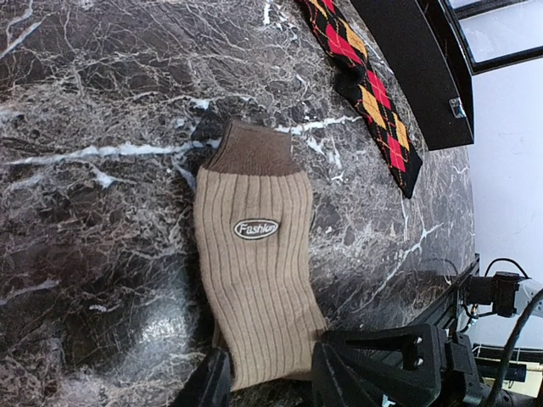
Operator: is the small oval label on the left of the claw? Return a boolean.
Robot: True
Operator: Which is farther from the fingertips of the gripper in this image, the tan sock seen at 253,203 or the argyle sock seen at 359,85?
Robot: argyle sock
Operator: Would a robot that picked up the argyle sock seen at 359,85 and carried it to the small oval label need to move it farther from the camera or closer to the camera?
Robot: closer
Operator: To land on the argyle sock seen at 359,85, should the small oval label move up or down on screen?
Robot: up
